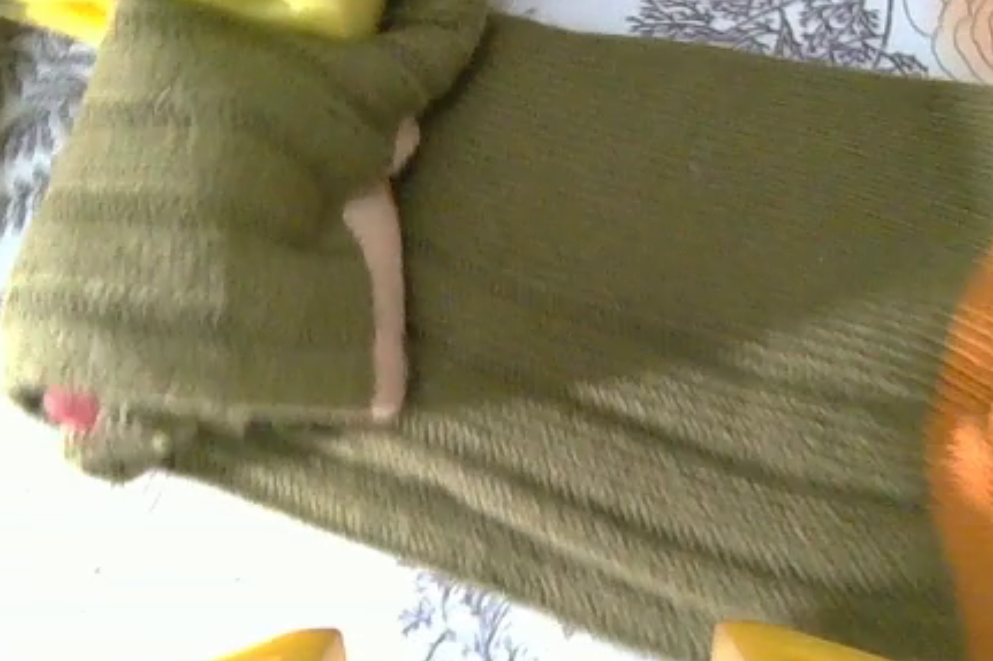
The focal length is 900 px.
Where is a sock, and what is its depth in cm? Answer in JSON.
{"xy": [851, 358], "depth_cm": 12.1}
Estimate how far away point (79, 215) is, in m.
0.10
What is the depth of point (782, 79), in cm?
14.2
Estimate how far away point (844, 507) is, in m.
0.12
